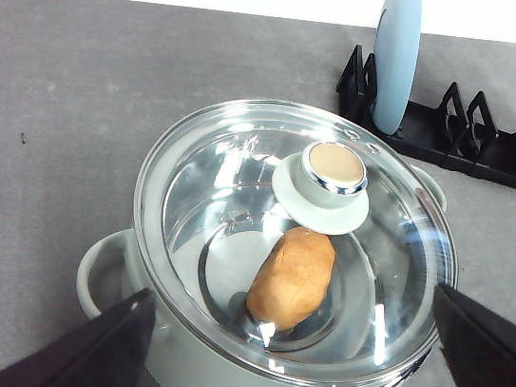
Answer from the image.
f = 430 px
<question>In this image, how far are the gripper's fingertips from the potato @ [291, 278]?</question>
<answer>205 mm.</answer>
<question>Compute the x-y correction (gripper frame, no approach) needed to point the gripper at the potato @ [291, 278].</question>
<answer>Left: 5 mm; down: 102 mm.</answer>
